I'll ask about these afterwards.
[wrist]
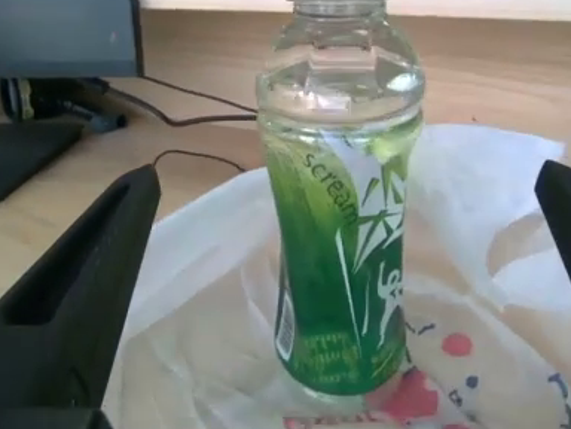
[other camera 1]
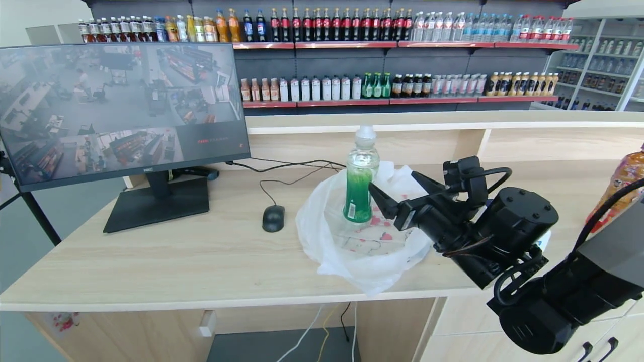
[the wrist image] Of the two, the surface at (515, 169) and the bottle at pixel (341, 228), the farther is the surface at (515, 169).
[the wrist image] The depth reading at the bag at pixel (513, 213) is 20.8 cm.
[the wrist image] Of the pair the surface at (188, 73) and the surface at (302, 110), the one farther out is the surface at (188, 73).
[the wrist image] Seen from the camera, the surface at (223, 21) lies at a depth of 50.7 cm.
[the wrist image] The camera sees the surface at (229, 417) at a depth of 24.2 cm.
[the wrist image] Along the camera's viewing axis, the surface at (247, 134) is 55.1 cm out.
